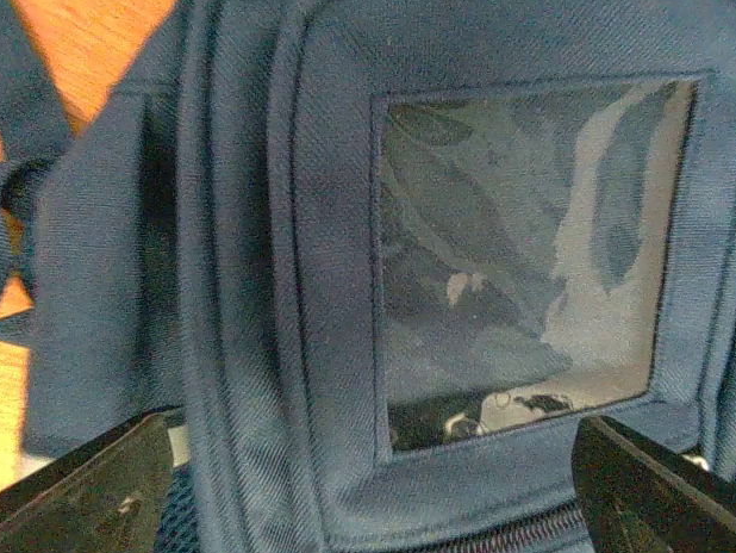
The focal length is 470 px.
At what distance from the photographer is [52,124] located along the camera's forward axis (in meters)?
0.171

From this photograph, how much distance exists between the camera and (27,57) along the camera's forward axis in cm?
16.7

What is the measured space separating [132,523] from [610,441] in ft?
0.280

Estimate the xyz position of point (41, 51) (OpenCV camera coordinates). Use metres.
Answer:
(-0.121, -0.083, 0.171)

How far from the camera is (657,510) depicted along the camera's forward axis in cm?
6.6

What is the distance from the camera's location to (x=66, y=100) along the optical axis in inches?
6.83

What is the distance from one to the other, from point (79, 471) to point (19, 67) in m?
0.164

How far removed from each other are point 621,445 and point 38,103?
0.209 meters

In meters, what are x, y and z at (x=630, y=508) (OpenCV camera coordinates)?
(0.043, 0.038, 0.075)

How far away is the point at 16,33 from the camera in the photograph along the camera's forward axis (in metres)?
0.165

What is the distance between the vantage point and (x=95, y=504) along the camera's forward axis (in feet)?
0.228

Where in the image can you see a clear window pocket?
[528, 250]

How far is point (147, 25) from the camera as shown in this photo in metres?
0.178

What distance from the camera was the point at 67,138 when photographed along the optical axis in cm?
17.2
